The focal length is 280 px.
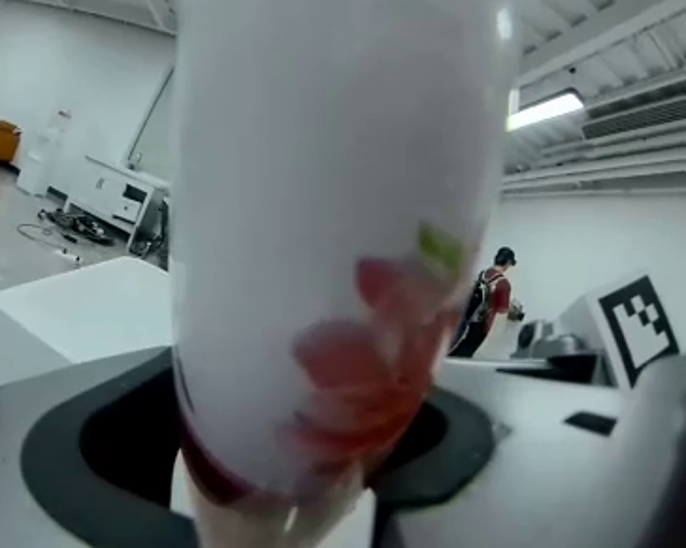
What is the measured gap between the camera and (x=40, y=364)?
1.343 feet

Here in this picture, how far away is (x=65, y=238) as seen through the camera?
6.099 ft

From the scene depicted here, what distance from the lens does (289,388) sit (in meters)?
0.071

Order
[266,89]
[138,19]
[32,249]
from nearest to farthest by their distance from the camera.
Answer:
1. [266,89]
2. [32,249]
3. [138,19]

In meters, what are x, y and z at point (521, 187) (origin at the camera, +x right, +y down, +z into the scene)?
(2.370, -0.997, 3.527)

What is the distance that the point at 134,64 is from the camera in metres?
2.484

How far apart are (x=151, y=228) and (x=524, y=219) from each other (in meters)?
4.889

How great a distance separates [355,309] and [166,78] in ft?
14.269

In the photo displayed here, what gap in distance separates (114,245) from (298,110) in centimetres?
338.5

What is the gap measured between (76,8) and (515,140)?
649.9 cm

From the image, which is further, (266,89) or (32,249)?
(32,249)

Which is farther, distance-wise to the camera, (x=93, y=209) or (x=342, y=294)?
(x=93, y=209)

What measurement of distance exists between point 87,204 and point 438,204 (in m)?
3.776

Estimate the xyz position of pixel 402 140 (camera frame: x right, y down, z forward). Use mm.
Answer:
(14, -28, 59)

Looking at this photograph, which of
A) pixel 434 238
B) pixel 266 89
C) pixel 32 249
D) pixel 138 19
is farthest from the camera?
pixel 138 19

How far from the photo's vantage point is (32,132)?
6.999 ft

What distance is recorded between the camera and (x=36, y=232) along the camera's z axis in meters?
1.593

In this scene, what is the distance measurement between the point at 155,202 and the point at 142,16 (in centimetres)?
279.1

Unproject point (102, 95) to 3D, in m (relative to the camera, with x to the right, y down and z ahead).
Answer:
(-3.191, -2.349, 2.426)

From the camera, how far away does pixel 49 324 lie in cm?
45.7

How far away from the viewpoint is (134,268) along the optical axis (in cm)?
103.4

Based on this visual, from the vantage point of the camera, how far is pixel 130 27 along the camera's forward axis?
2.284 metres

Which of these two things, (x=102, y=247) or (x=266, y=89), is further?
(x=102, y=247)
